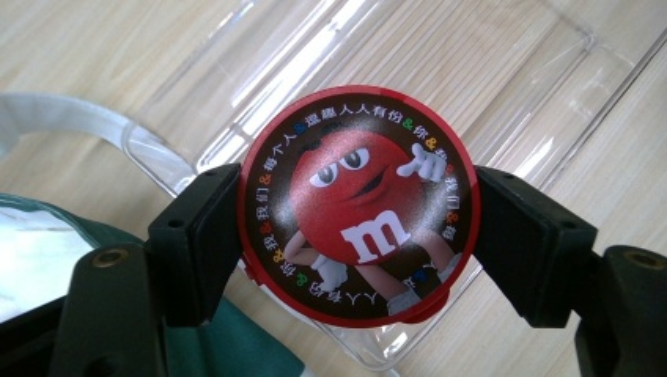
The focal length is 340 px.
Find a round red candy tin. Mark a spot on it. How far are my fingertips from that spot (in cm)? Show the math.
Where the fingertips would meet: pixel (362, 211), depth ≈ 11.4 cm
Round red candy tin: pixel (357, 211), depth ≈ 8.8 cm
Forward = object depth - fingertip depth = 8.8 - 11.4 = -2.6 cm
Right of the fingertips ≈ -0.3 cm
Down from the fingertips ≈ -0.2 cm
Total distance = √(forward² + right² + down²) = √((-2.6)² + (-0.3)² + (-0.2)²) = 2.6 cm
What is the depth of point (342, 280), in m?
0.09
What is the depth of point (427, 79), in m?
0.23
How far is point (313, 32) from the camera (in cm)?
23.5
